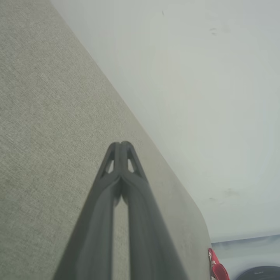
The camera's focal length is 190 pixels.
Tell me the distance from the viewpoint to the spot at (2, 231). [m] 0.138 metres.
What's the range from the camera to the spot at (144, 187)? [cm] 7.7 centimetres.
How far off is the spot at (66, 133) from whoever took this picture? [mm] 226 millimetres.
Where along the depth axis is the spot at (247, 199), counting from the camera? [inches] 37.9 inches.
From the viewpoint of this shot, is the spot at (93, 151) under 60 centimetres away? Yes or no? Yes.
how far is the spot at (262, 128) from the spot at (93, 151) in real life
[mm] 662 millimetres.
